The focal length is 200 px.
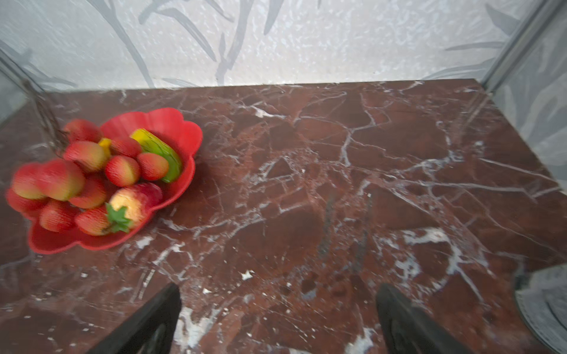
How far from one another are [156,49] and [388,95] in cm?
54.2

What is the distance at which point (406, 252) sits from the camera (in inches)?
9.47

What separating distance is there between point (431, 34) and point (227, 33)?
0.414m

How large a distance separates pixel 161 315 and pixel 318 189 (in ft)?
0.823

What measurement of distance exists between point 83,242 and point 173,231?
0.316 ft

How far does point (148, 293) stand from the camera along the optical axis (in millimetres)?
244

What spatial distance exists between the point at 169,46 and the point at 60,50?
0.306 m

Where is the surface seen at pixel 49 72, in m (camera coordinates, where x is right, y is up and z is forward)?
(-0.647, 0.284, 0.570)

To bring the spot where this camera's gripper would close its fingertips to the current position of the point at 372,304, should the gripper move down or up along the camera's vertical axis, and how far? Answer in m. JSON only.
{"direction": "down", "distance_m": 0.077}

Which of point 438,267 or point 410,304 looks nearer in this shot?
point 410,304

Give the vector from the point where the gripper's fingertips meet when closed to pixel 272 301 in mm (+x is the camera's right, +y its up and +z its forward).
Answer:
(-3, -80, 132)

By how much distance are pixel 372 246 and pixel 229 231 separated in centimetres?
18.9

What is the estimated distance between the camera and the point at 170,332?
3.36 inches

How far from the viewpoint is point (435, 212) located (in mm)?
264

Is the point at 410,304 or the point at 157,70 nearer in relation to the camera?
the point at 410,304

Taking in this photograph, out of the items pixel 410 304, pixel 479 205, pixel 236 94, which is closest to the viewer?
pixel 410 304

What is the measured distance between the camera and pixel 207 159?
36.0 cm

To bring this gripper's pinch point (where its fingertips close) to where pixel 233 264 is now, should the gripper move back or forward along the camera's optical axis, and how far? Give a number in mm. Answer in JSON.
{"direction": "forward", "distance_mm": 159}

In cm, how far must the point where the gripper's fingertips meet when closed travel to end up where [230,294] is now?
16.9

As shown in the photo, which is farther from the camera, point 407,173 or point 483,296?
point 407,173

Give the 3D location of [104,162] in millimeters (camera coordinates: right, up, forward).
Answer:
(-215, 18, 251)

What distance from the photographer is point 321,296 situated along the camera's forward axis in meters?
0.224

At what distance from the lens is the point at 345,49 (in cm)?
43.0

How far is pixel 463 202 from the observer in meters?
0.268

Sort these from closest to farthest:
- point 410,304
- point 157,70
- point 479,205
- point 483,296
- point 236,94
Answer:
point 410,304, point 483,296, point 479,205, point 236,94, point 157,70

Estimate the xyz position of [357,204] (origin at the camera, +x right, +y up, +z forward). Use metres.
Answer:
(0.115, -0.035, 0.282)

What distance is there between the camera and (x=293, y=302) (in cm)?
22.4
